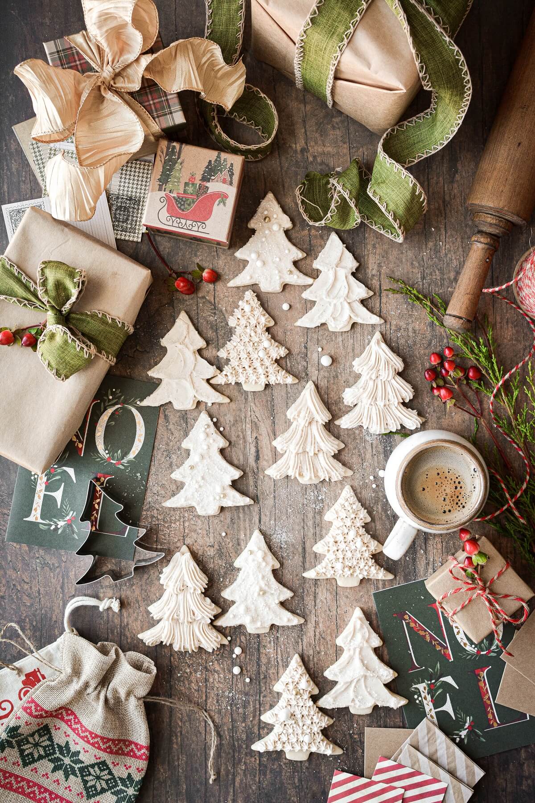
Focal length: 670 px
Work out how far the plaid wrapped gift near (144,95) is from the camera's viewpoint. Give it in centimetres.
50.9 cm
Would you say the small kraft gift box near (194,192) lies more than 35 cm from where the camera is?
Yes
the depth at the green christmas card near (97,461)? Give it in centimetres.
56.3 cm
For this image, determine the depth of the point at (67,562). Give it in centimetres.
57.2 cm
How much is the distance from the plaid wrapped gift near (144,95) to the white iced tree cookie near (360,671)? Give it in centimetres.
48.5 cm
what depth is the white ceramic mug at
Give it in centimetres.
50.9 cm
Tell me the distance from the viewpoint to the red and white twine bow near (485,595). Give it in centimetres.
52.5 cm
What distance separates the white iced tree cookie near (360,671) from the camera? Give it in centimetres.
54.6 cm
